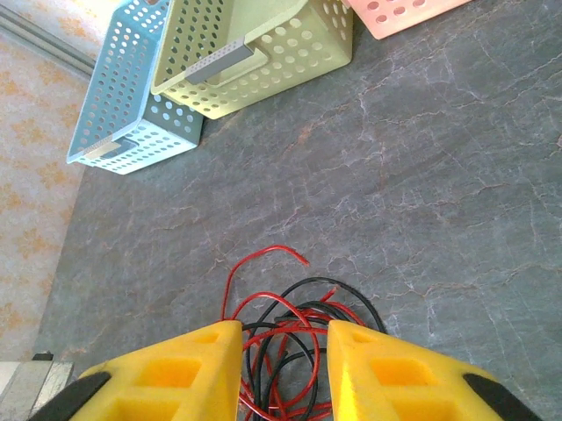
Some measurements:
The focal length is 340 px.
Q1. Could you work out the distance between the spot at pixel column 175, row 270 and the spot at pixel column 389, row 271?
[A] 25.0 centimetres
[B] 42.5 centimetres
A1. A

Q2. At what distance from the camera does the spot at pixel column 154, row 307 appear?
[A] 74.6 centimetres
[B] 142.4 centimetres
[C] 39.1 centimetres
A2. C

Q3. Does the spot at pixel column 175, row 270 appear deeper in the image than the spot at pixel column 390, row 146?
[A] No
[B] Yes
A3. B

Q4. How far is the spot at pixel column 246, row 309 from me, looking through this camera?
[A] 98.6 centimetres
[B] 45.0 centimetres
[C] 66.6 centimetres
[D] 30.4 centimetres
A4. D

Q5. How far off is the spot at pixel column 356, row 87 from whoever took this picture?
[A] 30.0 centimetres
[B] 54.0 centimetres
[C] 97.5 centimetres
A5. A

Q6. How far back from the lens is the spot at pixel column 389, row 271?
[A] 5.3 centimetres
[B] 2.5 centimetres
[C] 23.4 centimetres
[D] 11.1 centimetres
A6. C

